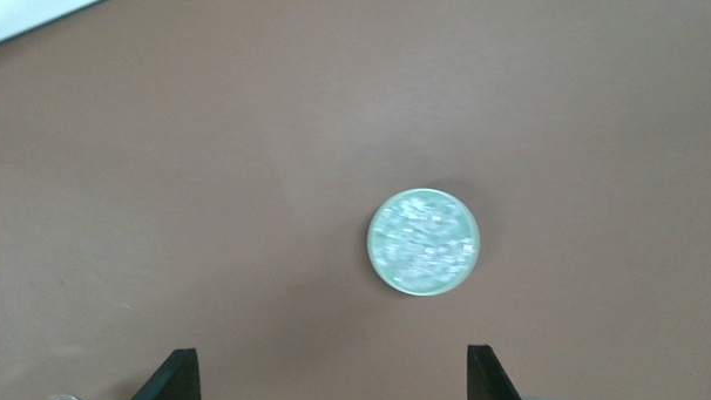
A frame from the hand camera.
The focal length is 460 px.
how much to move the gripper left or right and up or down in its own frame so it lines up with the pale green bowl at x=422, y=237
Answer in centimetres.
Go 9.0 cm to the right and 4.9 cm down.

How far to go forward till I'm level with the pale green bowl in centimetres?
41.1 cm more.

